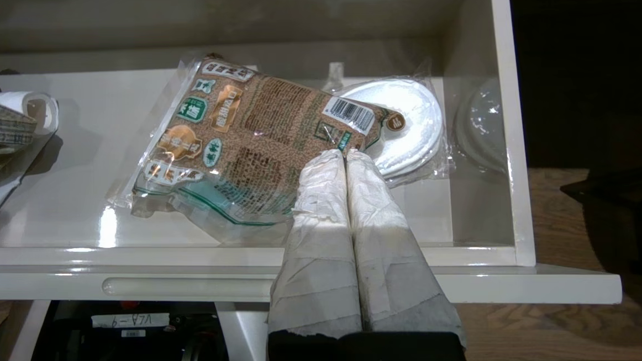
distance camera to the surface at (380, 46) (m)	0.436
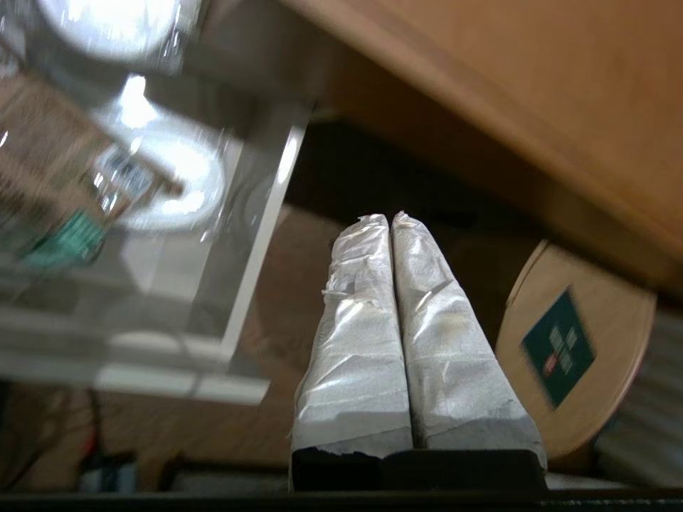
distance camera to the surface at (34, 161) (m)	0.405
